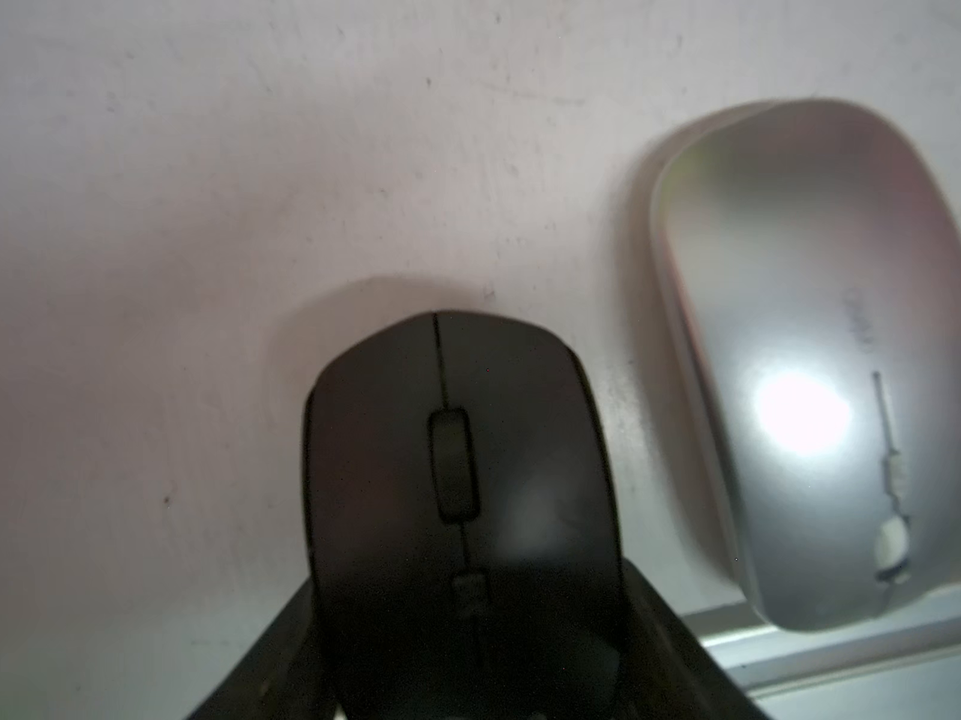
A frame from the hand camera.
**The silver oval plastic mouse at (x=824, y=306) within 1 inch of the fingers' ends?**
No

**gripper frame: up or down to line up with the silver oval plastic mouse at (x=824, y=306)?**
Up

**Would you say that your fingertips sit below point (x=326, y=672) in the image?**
No

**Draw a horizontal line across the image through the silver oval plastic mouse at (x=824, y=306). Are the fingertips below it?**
Yes

